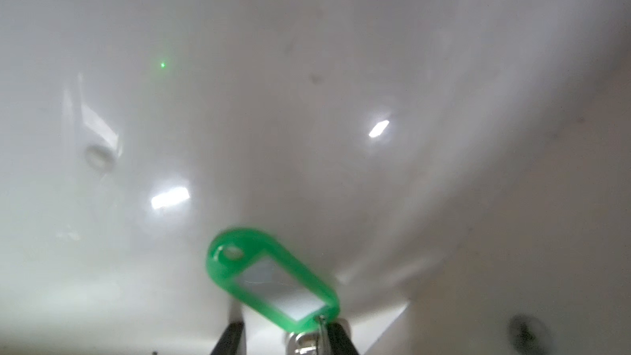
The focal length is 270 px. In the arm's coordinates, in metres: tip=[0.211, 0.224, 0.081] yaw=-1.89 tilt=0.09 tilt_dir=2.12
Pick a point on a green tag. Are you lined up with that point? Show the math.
Green tag: pixel (288, 306)
Where the gripper would land: (292, 335)
Error right in the picture ≈ -0.002 m
Error up in the picture ≈ 0.015 m
Picture right, in the arm's axes = (cos(yaw), sin(yaw)) = (cos(-1.89), sin(-1.89)) = (-0.314, -0.949)
Picture up, in the arm's axes = (-sin(yaw), cos(yaw)) = (0.949, -0.314)
Move = error right × picture right + error up × picture up = -0.002 × (-0.314, -0.949) + 0.015 × (0.949, -0.314) = (0.015, -0.003) m
New position = tip + move = (0.211, 0.224) + (0.015, -0.003) = (0.226, 0.221) m
Distance to move = √(0.015² + (-0.003)²) = 0.015 m
Lined up (within 0.02 m)? 0.015 < 0.02, so yes
